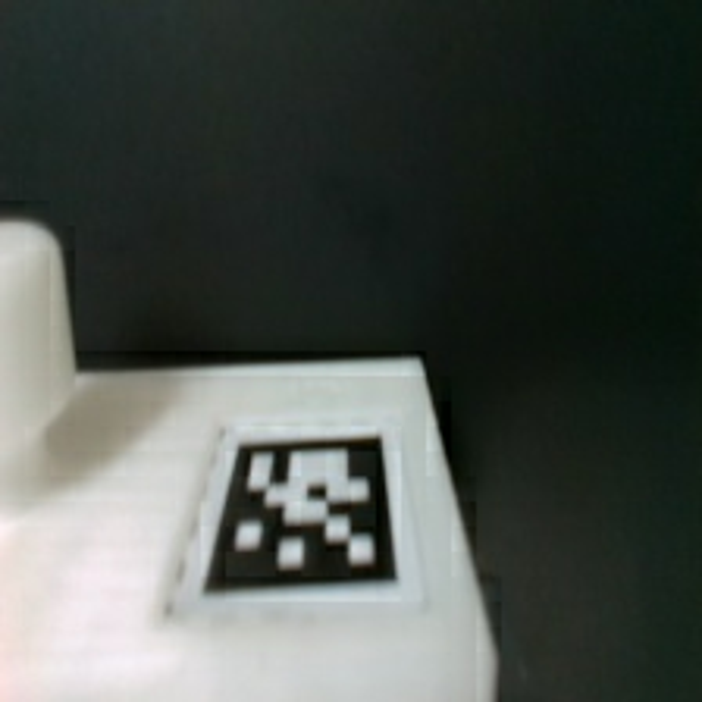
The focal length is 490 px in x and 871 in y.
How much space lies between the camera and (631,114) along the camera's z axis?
8.2cm

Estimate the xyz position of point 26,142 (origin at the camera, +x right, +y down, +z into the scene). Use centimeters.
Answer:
(-5.5, -1.9, 8.3)

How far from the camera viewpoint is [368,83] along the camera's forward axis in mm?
81

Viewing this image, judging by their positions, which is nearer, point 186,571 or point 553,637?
point 186,571

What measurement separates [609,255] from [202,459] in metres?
0.070

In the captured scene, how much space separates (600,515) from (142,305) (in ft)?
0.285

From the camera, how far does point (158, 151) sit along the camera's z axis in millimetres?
83

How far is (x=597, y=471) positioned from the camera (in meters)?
0.093

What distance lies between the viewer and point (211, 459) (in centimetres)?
7.0

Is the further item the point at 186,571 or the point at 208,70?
the point at 208,70

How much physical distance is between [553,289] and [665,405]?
25mm

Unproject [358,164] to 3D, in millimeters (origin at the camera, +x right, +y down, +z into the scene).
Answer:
(0, -17, 83)

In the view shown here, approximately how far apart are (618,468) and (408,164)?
0.167 feet

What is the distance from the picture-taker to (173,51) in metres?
0.080

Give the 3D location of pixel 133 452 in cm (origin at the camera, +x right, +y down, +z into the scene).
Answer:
(-3.2, 0.9, 7.1)

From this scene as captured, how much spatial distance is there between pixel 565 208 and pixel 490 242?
1.3cm

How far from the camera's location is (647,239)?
86mm

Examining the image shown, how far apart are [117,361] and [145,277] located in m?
0.011

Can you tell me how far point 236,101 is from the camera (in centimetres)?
8.2

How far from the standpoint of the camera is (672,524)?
0.095 meters
